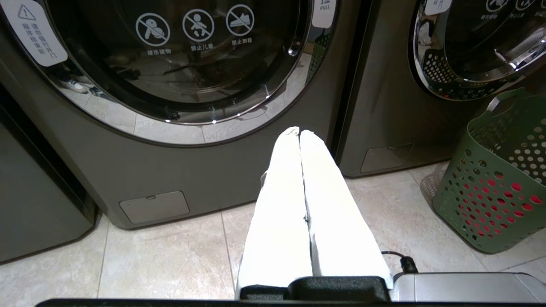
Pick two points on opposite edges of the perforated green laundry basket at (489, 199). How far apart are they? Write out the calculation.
Actual size ≈ 39.9 cm
Edge pixels: (489, 105), (489, 252)
Size in pixels = 252 - 105 = 147 px
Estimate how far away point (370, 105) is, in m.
0.738
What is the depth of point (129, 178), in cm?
67.3
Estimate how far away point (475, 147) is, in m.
0.649
